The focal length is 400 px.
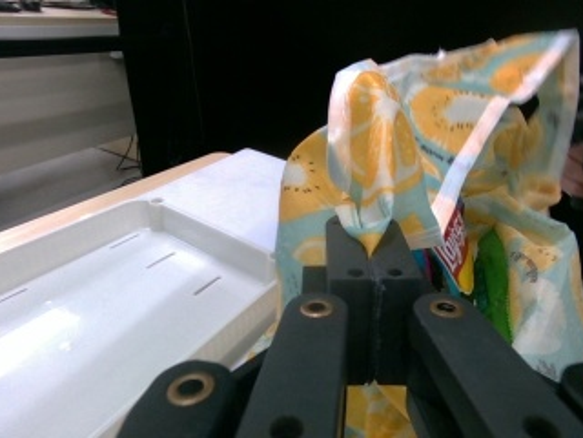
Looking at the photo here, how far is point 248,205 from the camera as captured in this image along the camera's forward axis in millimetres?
530

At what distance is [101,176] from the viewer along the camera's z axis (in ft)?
6.587

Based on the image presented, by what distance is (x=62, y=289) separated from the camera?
369 mm

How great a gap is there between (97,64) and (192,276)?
5.188 feet

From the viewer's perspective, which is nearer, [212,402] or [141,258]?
[212,402]

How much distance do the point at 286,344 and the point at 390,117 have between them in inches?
2.94

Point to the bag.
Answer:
(409,117)

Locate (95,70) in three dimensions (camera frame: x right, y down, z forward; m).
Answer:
(-0.784, -0.599, 1.647)

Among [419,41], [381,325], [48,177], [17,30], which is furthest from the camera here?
[48,177]

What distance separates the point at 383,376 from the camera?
8.1cm

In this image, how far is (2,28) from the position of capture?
1.302 metres

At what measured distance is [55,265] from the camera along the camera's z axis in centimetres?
39.1

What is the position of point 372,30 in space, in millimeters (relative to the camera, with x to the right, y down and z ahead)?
(247, -570, 1175)

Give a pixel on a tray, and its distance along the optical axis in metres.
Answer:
(70,292), 0.365 metres

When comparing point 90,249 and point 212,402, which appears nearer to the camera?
point 212,402

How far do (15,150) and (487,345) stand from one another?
5.818 feet

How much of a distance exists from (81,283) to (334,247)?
352 millimetres

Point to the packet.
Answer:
[454,245]

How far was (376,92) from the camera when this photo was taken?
11.4 cm

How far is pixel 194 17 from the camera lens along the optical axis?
4.410 ft
